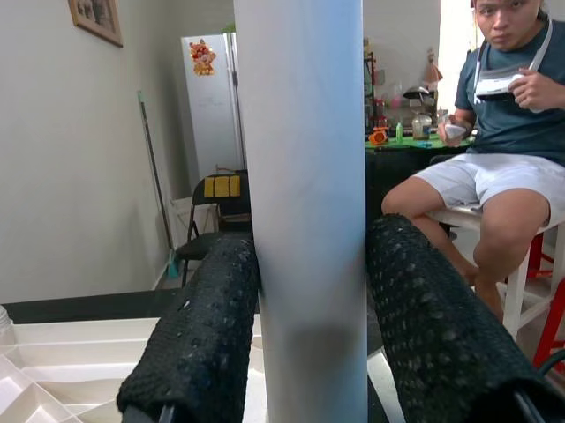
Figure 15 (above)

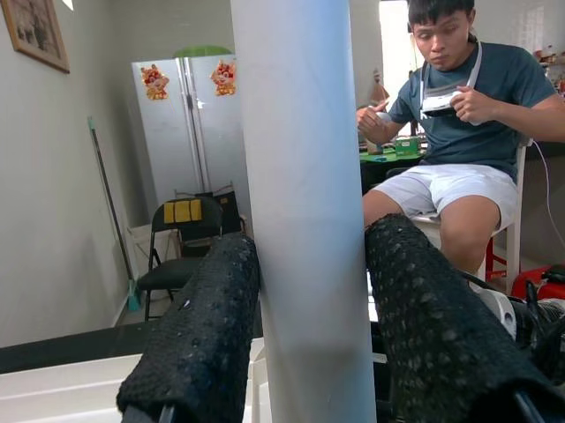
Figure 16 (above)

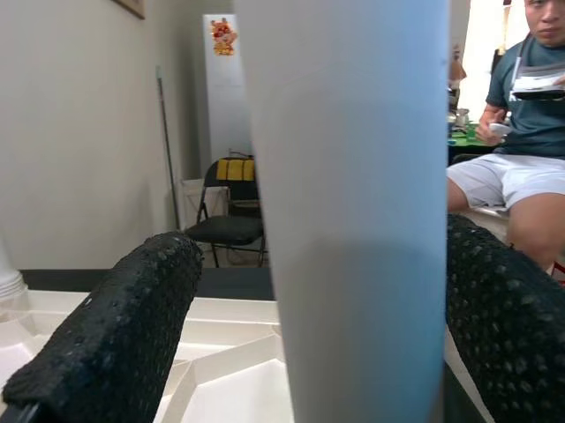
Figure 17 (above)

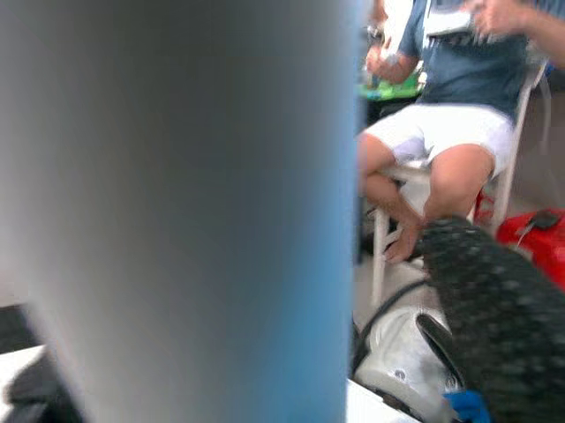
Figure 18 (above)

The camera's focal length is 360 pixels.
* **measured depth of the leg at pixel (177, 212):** 1.8 inches
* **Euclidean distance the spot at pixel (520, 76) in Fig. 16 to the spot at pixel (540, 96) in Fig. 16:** 3.2 inches
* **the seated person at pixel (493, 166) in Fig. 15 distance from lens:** 41.7 inches
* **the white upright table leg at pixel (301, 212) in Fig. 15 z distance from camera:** 3.3 inches
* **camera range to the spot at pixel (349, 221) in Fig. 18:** 2.5 inches
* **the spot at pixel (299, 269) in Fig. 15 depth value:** 3.4 inches
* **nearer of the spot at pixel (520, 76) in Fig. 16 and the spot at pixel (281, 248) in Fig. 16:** the spot at pixel (281, 248) in Fig. 16
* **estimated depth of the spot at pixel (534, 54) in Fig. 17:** 38.5 inches
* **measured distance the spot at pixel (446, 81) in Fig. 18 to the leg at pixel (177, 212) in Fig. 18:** 45.4 inches
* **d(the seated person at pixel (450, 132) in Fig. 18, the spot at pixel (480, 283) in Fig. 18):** 40.7 inches
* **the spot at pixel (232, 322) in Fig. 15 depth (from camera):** 2.5 inches
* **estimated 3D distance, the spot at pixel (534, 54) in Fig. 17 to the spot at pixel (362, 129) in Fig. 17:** 47.8 inches
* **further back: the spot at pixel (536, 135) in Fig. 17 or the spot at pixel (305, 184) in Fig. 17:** the spot at pixel (536, 135) in Fig. 17
